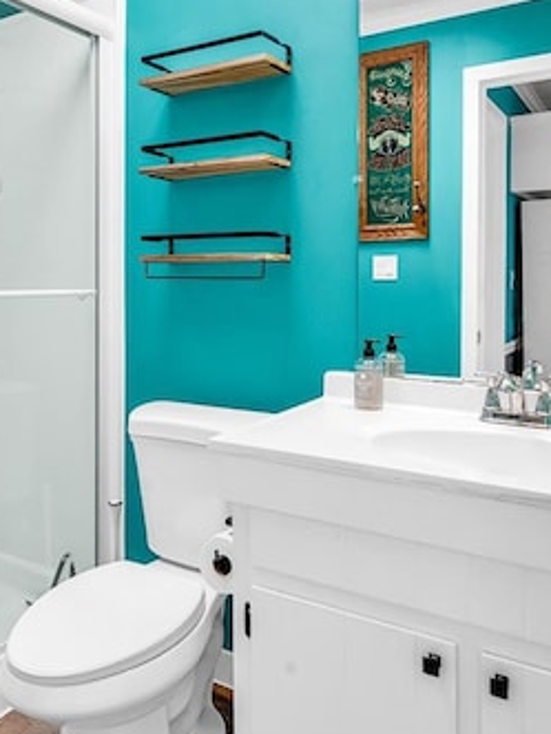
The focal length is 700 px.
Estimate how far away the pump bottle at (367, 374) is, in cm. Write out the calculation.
Edges: (368, 338), (367, 410)
Actual size ≈ 17.2 cm
Apparent size = √((368 - 367)² + (410 - 338)²) = 72 px
Distance = focal length × actual size / apparent size = 700 × 17.2 / 72 = 167.2 cm
